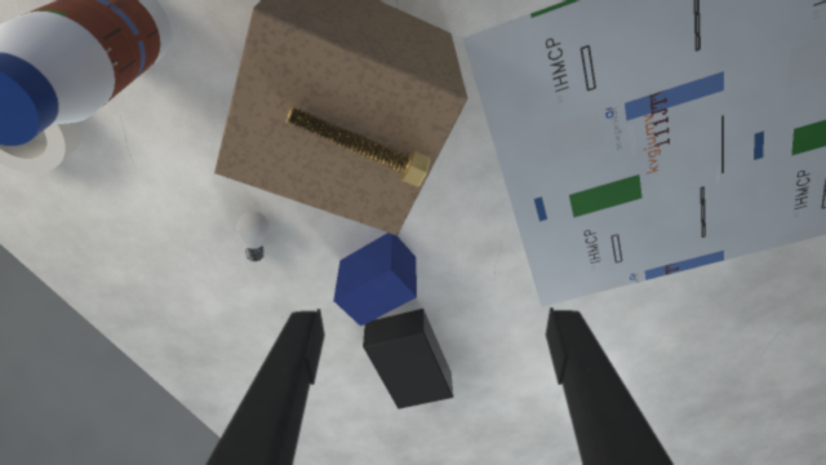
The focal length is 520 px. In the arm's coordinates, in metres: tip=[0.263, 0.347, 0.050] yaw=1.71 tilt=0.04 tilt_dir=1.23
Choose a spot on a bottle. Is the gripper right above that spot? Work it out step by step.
Bottle: pixel (74, 61)
Spot straight below the gripper: (424, 165)
Offset right in the image ≈ -0.133 m
Offset up in the image ≈ 0.039 m
Image right, in the arm's axes = (cos(yaw), sin(yaw)) = (cos(1.71), sin(1.71)) = (-0.139, 0.990)
Image up, in the arm's axes = (-sin(yaw), cos(yaw)) = (-0.990, -0.139)
Move = offset right · image right + offset up · image up = -0.133 · (-0.139, 0.990) + 0.039 · (-0.990, -0.139) = (-0.020, -0.137) m
Goal = tip + move = (0.263, 0.347) + (-0.020, -0.137) = (0.243, 0.210) m
Distance to move = √((-0.020)² + (-0.137)²) = 0.138 m
Lined up (within 0.02 m)? 0.138 ≥ 0.02, so no
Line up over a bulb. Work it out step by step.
Bulb: pixel (253, 234)
Spot straight below the gripper: (424, 165)
Offset right in the image ≈ -0.107 m
Offset up in the image ≈ -0.090 m
Image right, in the arm's axes = (cos(yaw), sin(yaw)) = (cos(1.71), sin(1.71)) = (-0.139, 0.990)
Image up, in the arm's axes = (-sin(yaw), cos(yaw)) = (-0.990, -0.139)
Move = offset right · image right + offset up · image up = -0.107 · (-0.139, 0.990) + (-0.090) · (-0.990, -0.139) = (0.104, -0.093) m
Goal = tip + move = (0.263, 0.347) + (0.104, -0.093) = (0.367, 0.254) m
Distance to move = √(0.104² + (-0.093)²) = 0.140 m
Lined up to begin with (within 0.02 m)? 0.140 ≥ 0.02, so no
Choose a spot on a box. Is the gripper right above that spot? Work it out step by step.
Box: pixel (346, 85)
Spot straight below the gripper: (424, 165)
Offset right in the image ≈ -0.029 m
Offset up in the image ≈ 0.029 m
Image right, in the arm's axes = (cos(yaw), sin(yaw)) = (cos(1.71), sin(1.71)) = (-0.139, 0.990)
Image up, in the arm's axes = (-sin(yaw), cos(yaw)) = (-0.990, -0.139)
Move = offset right · image right + offset up · image up = -0.029 · (-0.139, 0.990) + 0.029 · (-0.990, -0.139) = (-0.025, -0.033) m
Goal = tip + move = (0.263, 0.347) + (-0.025, -0.033) = (0.238, 0.314) m
Distance to move = √((-0.025)² + (-0.033)²) = 0.041 m
Lined up (within 0.02 m)? 0.041 ≥ 0.02, so no
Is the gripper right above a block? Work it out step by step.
Block: pixel (376, 279)
Spot straight below the gripper: (424, 165)
Offset right in the image ≈ -0.030 m
Offset up in the image ≈ -0.112 m
Image right, in the arm's axes = (cos(yaw), sin(yaw)) = (cos(1.71), sin(1.71)) = (-0.139, 0.990)
Image up, in the arm's axes = (-sin(yaw), cos(yaw)) = (-0.990, -0.139)
Move = offset right · image right + offset up · image up = -0.030 · (-0.139, 0.990) + (-0.112) · (-0.990, -0.139) = (0.115, -0.014) m
Goal = tip + move = (0.263, 0.347) + (0.115, -0.014) = (0.378, 0.333) m
Distance to move = √(0.115² + (-0.014)²) = 0.116 m
Lined up (within 0.02 m)? 0.116 ≥ 0.02, so no
